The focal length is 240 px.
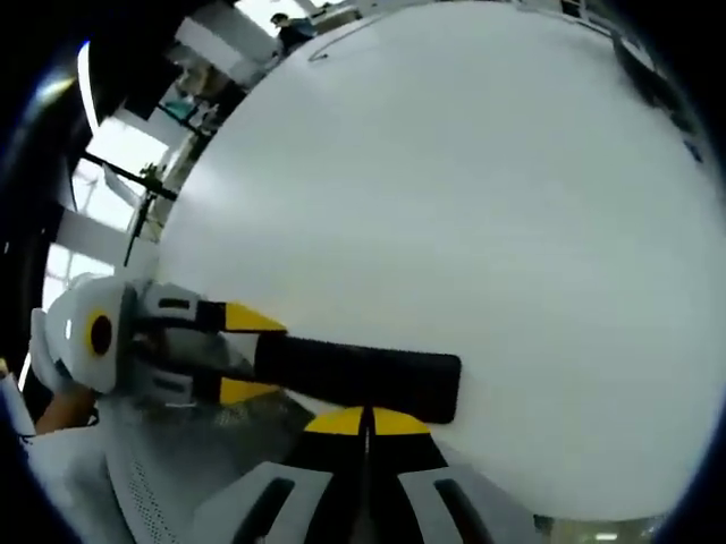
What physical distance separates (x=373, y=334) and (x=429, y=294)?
42 millimetres

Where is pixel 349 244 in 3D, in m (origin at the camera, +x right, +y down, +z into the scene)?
(-0.011, -0.036, 0.174)

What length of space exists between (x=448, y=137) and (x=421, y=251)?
10.5 cm

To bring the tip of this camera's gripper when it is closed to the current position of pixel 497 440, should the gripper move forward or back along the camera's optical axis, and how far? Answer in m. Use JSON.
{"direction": "back", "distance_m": 0.031}

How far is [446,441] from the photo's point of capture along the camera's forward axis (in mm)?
109

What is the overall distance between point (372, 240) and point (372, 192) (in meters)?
0.044

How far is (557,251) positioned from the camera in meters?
0.103

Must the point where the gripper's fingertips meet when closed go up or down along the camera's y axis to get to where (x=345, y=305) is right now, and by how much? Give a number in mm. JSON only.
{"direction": "up", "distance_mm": 47}

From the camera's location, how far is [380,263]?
0.158m

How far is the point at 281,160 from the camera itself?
26.0 cm

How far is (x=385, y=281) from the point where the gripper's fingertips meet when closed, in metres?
0.068

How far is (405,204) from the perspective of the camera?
0.522 feet

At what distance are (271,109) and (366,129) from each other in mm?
330

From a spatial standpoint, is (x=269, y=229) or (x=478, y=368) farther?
(x=269, y=229)

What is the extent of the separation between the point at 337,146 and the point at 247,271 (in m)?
0.161

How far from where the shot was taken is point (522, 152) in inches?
4.86

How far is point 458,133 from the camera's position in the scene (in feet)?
0.500

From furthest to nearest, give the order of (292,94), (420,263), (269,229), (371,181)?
(292,94), (269,229), (371,181), (420,263)

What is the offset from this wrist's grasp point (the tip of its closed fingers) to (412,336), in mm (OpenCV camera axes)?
(16, -30, 8)

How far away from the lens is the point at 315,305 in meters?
0.176

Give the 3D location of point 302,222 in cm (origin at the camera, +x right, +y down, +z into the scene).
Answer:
(-5.7, -6.4, 20.6)

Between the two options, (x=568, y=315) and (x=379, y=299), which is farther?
(x=379, y=299)

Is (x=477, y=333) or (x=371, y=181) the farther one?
(x=371, y=181)

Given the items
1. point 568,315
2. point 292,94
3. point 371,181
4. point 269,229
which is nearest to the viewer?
point 568,315

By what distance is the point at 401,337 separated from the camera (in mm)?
139

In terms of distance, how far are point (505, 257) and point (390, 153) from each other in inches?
5.08

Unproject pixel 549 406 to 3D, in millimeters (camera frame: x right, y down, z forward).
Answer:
(96, 59, 87)
